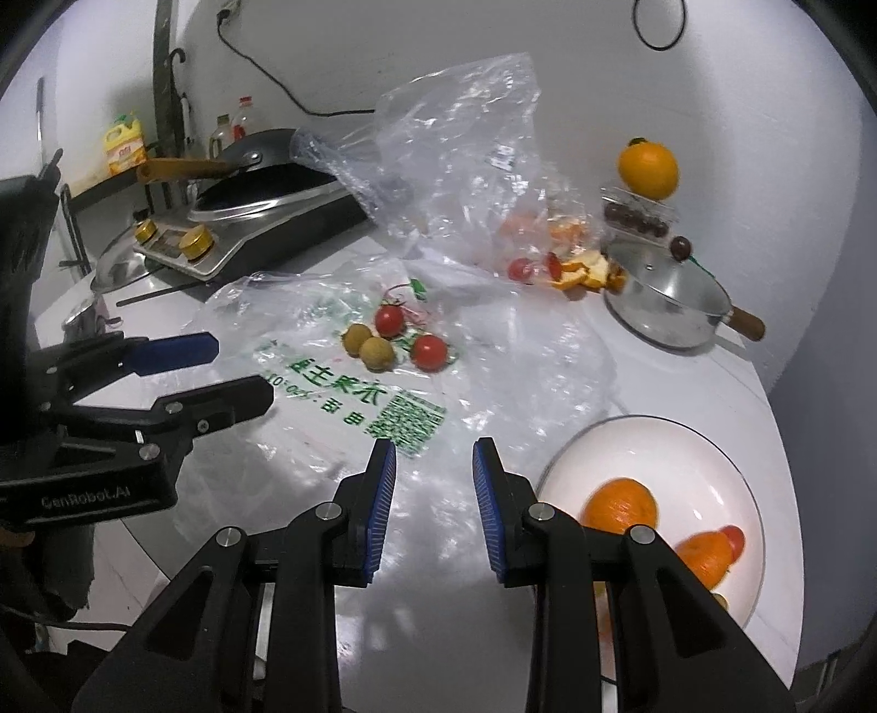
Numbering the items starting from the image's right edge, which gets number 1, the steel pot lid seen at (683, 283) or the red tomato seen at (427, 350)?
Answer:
the steel pot lid
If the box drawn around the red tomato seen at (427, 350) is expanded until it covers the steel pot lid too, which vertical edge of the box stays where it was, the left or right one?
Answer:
left
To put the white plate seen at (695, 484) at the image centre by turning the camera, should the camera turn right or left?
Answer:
right
